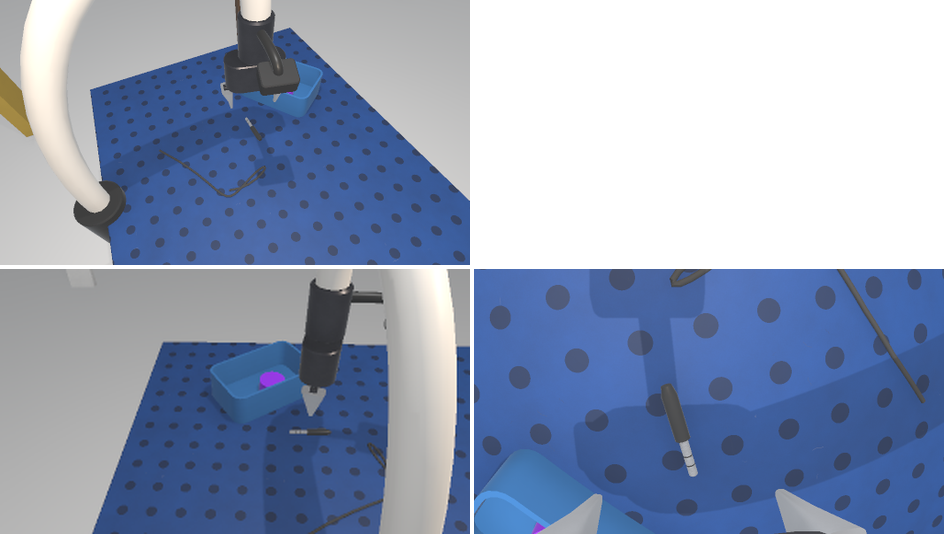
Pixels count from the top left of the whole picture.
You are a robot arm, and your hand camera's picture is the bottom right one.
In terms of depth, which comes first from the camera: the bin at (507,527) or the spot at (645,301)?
It looks like the spot at (645,301) is nearer.
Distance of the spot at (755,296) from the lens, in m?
The depth is 0.216 meters.
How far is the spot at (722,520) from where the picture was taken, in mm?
Looks like 267 millimeters.
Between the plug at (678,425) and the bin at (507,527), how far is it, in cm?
They're about 17.2 centimeters apart.
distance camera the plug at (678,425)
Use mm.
224 millimeters, roughly.
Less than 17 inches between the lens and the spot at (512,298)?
Yes
